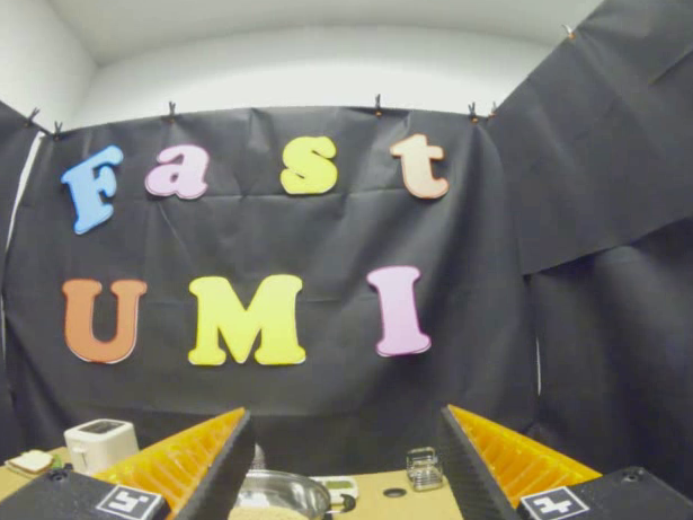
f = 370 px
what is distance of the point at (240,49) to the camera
2.59 metres
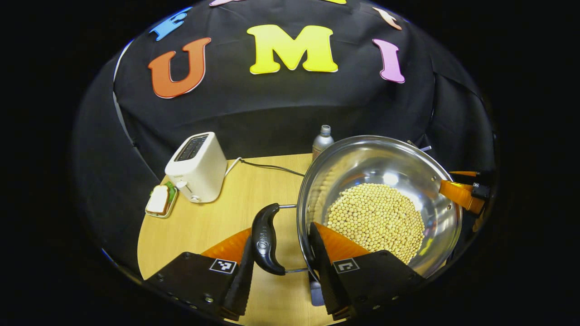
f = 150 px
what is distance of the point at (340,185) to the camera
0.21 metres
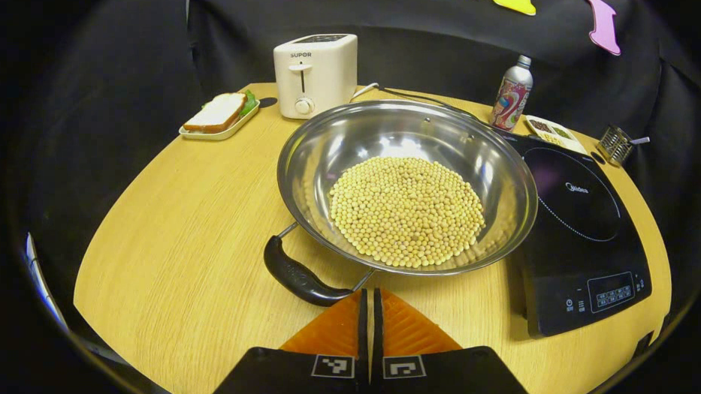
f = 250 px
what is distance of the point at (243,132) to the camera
0.38 metres
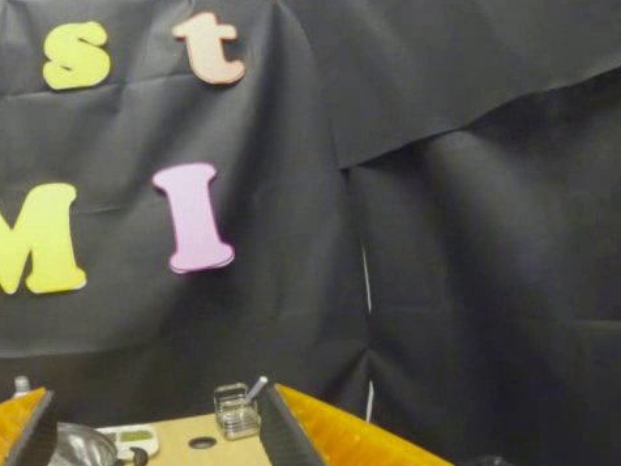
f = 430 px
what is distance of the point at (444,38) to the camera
0.80 metres
